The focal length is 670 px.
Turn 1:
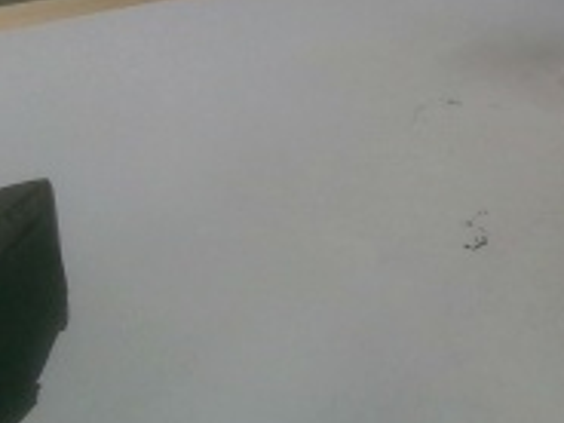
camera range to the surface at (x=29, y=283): 0.08 m
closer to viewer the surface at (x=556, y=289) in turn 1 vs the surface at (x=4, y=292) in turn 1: the surface at (x=4, y=292) in turn 1
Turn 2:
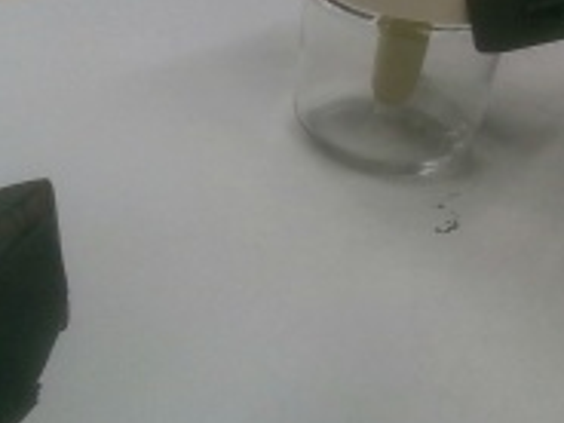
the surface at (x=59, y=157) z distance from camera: 0.27 m
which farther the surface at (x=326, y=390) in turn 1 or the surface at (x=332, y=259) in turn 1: the surface at (x=332, y=259) in turn 1
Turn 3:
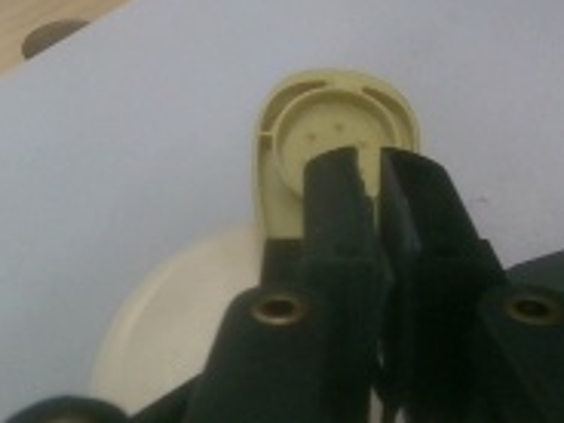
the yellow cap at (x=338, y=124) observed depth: 0.14 m
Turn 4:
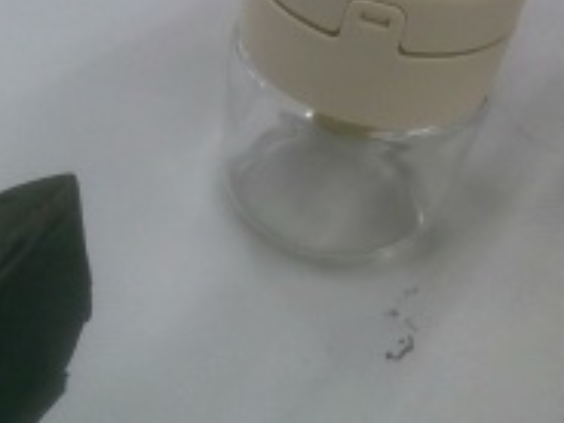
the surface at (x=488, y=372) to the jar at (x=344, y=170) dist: 0.08 m
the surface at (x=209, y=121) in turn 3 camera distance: 0.33 m
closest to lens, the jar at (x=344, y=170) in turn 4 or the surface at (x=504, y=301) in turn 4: the jar at (x=344, y=170) in turn 4
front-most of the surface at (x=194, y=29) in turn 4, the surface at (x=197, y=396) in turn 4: the surface at (x=197, y=396) in turn 4
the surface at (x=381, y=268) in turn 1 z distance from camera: 0.25 m
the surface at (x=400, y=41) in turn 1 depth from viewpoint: 0.44 m
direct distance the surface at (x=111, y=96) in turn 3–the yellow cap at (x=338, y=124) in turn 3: 0.23 m
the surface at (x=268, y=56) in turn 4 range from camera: 0.18 m
